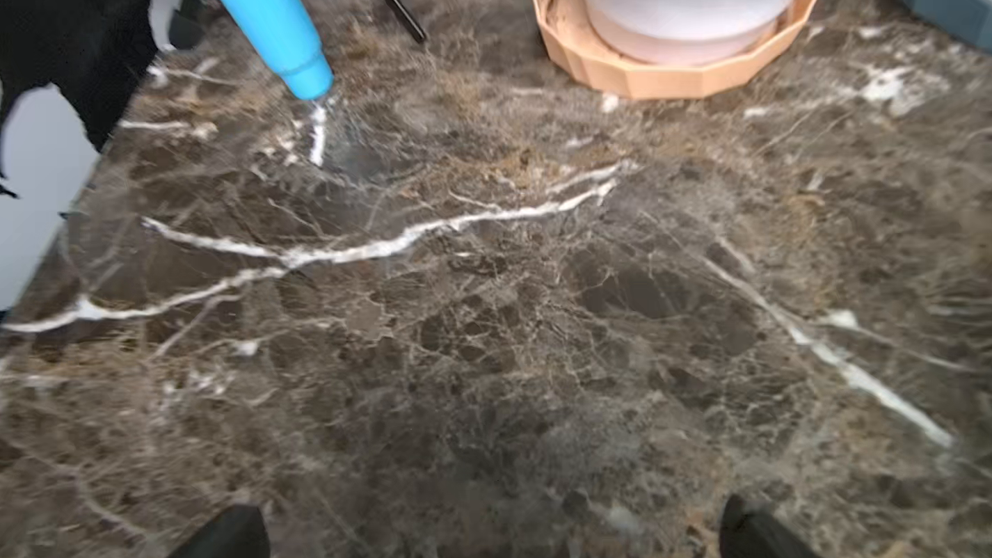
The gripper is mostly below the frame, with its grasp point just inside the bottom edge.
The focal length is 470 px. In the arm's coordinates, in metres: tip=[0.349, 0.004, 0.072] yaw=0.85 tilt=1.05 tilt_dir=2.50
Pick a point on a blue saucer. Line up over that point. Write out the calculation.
Blue saucer: pixel (991, 35)
Spot straight below the gripper: (516, 544)
Gap right in the picture ≈ 0.211 m
Gap up in the picture ≈ 0.172 m
Picture right, in the arm's axes = (cos(yaw), sin(yaw)) = (cos(0.85), sin(0.85)) = (0.660, 0.751)
Picture up, in the arm's axes = (-sin(yaw), cos(yaw)) = (-0.751, 0.660)
Move = gap right · picture right + gap up · picture up = 0.211 · (0.660, 0.751) + 0.172 · (-0.751, 0.660) = (0.010, 0.272) m
Goal = tip + move = (0.349, 0.004) + (0.010, 0.272) = (0.359, 0.276) m
Length of the move = √(0.010² + 0.272²) = 0.272 m
Lined up before moving (within 0.02 m)? 0.272 ≥ 0.02, so no
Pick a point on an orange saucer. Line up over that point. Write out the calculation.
Orange saucer: pixel (665, 70)
Spot straight below the gripper: (516, 544)
Gap right in the picture ≈ 0.073 m
Gap up in the picture ≈ 0.167 m
Picture right, in the arm's axes = (cos(yaw), sin(yaw)) = (cos(0.85), sin(0.85)) = (0.660, 0.751)
Picture up, in the arm's axes = (-sin(yaw), cos(yaw)) = (-0.751, 0.660)
Move = gap right · picture right + gap up · picture up = 0.073 · (0.660, 0.751) + 0.167 · (-0.751, 0.660) = (-0.077, 0.165) m
Goal = tip + move = (0.349, 0.004) + (-0.077, 0.165) = (0.272, 0.169) m
Length of the move = √((-0.077)² + 0.165²) = 0.182 m
Lined up before moving (within 0.02 m)? 0.182 ≥ 0.02, so no
